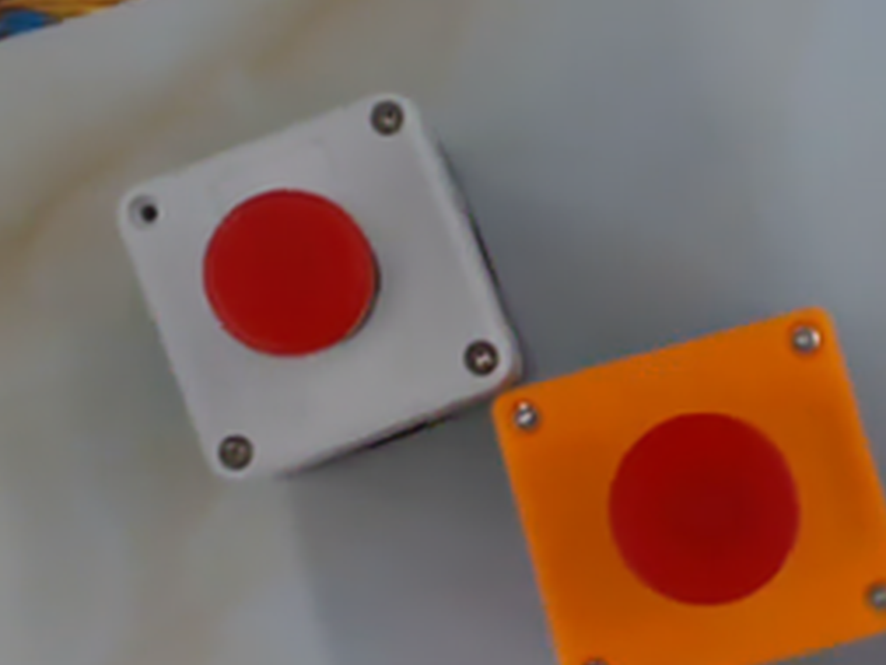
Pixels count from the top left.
Q: In the real world, how wide is the red button located at (292, 271)?
A: Looks like 3.5 centimeters.
Q: Tell me the distance between the red button located at (292, 271) and the orange box located at (688, 453).
A: 9.0 centimeters or so.
Q: What's the range from the camera to the orange box located at (688, 453)?
A: About 32.8 centimeters.
